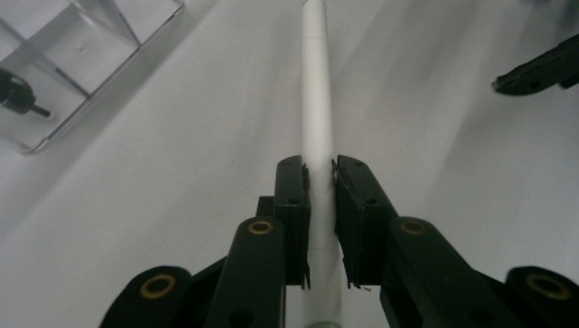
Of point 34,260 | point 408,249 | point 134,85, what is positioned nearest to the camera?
point 408,249

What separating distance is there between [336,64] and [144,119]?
0.379 feet

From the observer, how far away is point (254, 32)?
0.603 ft

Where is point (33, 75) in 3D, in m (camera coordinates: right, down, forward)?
(-0.146, -0.050, 0.168)

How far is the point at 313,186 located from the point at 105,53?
0.158 metres

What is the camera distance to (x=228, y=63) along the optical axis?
0.576 ft

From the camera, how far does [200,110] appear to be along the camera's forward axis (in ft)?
0.544

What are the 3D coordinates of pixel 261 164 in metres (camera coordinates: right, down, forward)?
(-0.014, 0.001, 0.157)

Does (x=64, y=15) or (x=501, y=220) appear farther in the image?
(x=64, y=15)

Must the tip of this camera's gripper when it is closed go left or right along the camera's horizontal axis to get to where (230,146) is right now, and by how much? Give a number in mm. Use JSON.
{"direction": "left", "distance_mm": 42}

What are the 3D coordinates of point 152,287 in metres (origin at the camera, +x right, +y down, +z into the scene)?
(-0.026, 0.024, 0.057)

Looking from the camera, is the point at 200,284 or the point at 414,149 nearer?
the point at 200,284

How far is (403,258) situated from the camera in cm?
6.2

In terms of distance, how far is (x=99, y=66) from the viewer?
0.170 meters

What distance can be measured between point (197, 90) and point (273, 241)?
128 millimetres

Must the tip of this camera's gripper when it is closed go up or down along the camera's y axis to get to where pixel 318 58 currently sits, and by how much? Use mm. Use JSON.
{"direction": "up", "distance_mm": 45}

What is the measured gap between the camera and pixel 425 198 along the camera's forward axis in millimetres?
154

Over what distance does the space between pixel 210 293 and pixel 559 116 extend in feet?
0.702

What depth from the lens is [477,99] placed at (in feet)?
0.572

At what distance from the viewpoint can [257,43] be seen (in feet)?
0.594

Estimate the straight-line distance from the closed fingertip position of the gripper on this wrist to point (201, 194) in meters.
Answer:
0.068

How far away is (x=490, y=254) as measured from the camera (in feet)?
0.480

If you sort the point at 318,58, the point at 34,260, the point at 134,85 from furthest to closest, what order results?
the point at 134,85 > the point at 34,260 > the point at 318,58

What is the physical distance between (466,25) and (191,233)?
21.1cm

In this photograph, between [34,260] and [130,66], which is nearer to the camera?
[34,260]

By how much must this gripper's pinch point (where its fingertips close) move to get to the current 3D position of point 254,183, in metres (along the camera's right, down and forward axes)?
(-0.028, 0.004, 0.041)
